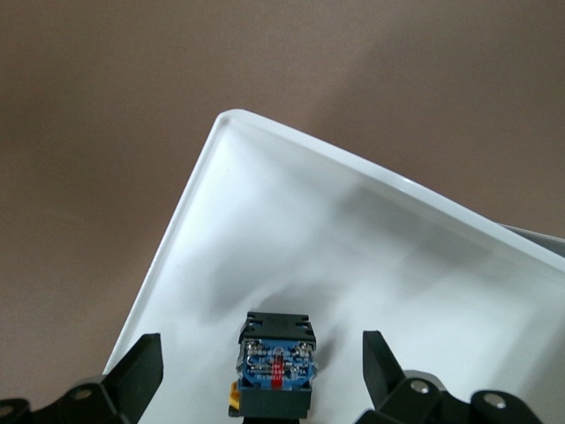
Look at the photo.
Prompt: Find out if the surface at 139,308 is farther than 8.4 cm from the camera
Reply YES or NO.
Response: YES

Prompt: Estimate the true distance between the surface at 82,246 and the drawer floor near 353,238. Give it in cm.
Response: 26 cm

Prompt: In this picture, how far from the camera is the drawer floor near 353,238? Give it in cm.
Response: 18 cm

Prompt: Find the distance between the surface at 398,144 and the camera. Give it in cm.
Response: 32 cm

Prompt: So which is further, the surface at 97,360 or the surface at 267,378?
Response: The surface at 97,360

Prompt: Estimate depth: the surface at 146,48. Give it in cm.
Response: 29 cm

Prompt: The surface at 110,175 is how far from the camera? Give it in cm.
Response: 31 cm

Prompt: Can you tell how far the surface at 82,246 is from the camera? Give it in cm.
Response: 32 cm

